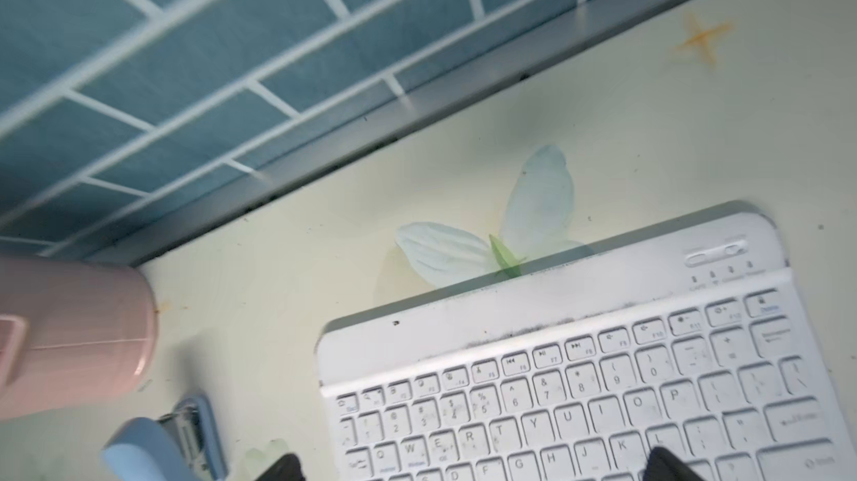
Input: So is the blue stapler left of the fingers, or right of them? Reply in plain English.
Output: Going by the photo, left.
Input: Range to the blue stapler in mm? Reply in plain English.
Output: Around 195 mm.
